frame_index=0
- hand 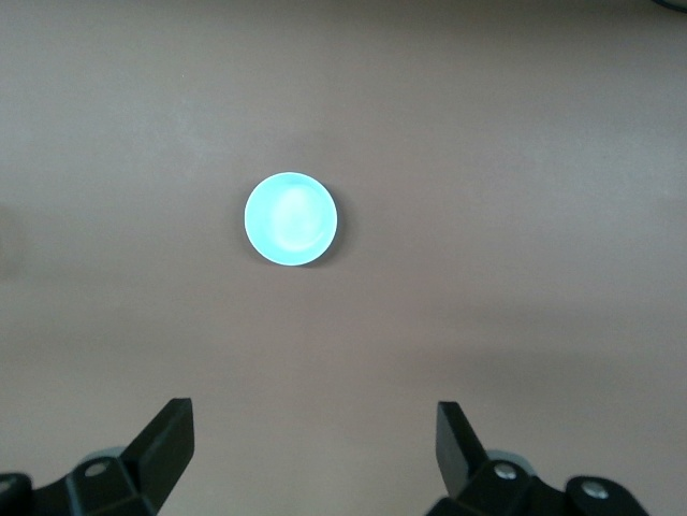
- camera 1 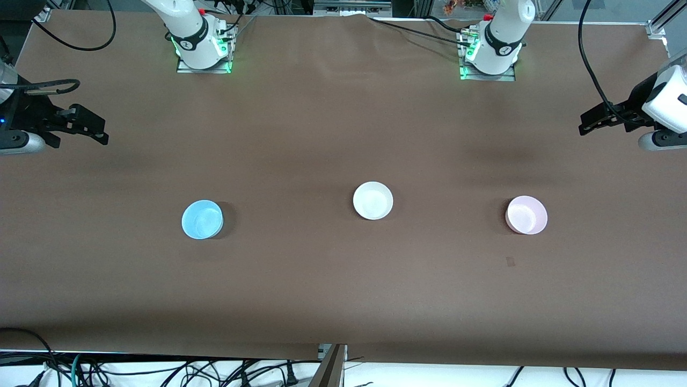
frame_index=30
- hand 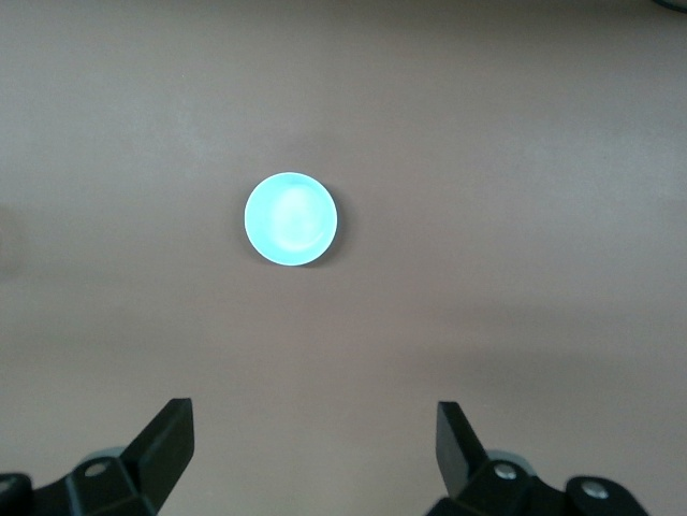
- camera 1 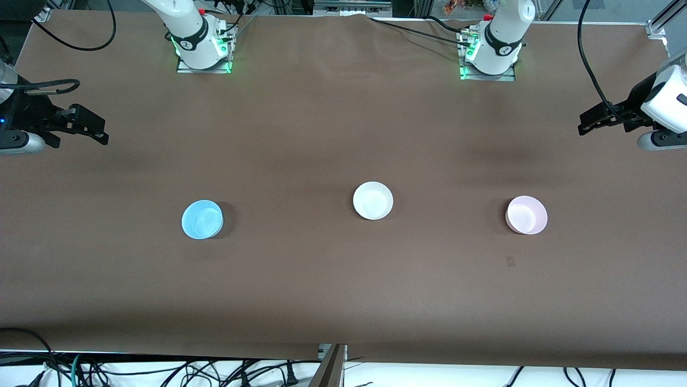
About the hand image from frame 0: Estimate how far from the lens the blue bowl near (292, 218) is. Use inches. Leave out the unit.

22.7

